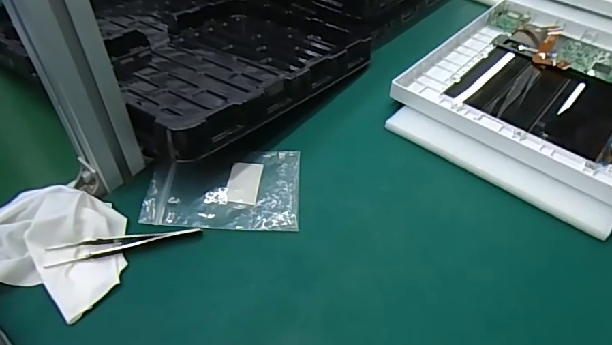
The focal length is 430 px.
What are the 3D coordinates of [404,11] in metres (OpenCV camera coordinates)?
(0.139, -0.228, 0.605)

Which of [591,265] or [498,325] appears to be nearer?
[498,325]

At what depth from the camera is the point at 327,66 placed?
0.469m

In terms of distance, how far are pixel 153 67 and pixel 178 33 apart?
8.2cm

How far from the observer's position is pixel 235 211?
373 mm

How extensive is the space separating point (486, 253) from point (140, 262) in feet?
0.896

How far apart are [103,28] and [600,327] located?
2.092 feet

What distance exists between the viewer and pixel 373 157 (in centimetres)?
42.3

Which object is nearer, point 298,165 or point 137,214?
point 137,214

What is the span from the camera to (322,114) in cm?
46.9

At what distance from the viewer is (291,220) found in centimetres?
36.6

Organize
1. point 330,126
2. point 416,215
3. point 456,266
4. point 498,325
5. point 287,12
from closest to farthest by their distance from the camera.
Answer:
point 498,325
point 456,266
point 416,215
point 330,126
point 287,12

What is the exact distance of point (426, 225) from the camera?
0.366m

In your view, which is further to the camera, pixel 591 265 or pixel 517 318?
pixel 591 265

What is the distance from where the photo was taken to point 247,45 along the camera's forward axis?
54.3cm

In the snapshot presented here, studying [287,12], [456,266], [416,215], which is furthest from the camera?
[287,12]

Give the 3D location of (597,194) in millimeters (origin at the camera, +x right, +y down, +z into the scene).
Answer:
(258, 20, 379)

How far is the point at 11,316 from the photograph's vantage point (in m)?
0.302

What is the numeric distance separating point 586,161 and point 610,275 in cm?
11.9

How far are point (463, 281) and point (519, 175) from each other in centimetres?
13.4

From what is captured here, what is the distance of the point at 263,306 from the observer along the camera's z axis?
0.312 m

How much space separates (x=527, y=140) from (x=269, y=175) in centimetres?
26.0

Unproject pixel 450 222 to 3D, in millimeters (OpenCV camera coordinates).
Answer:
(124, 43, 368)
